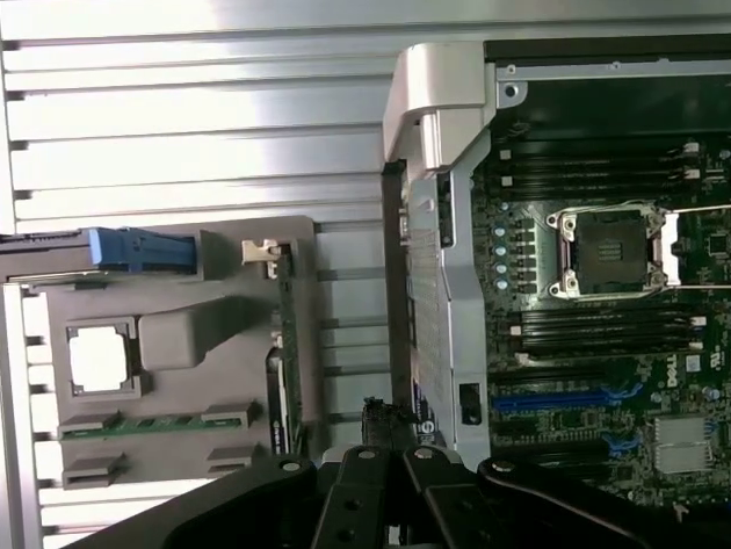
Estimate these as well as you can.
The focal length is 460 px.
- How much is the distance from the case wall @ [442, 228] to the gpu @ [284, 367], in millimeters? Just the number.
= 143
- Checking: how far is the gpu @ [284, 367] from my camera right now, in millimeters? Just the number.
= 299
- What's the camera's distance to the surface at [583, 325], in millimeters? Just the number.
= 365
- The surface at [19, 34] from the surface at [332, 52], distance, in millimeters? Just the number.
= 252
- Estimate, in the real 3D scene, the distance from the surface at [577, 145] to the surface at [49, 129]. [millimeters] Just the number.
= 426
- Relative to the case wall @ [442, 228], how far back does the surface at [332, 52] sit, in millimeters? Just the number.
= 147
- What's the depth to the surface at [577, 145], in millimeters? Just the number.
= 361
